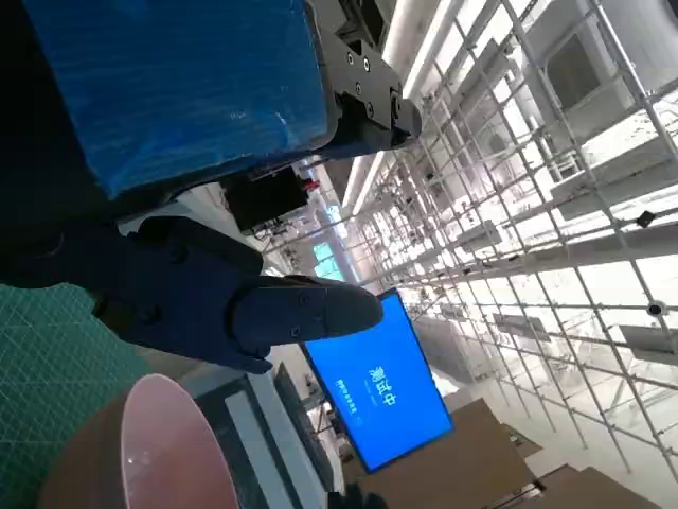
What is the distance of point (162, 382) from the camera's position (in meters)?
0.346

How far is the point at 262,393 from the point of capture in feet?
3.616

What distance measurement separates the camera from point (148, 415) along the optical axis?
0.347 m

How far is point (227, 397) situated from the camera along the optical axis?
1.094m

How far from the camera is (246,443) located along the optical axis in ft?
3.553

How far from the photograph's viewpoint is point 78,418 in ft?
1.242

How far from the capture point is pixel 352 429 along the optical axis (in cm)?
128.5

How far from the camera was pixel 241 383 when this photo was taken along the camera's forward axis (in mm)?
1104
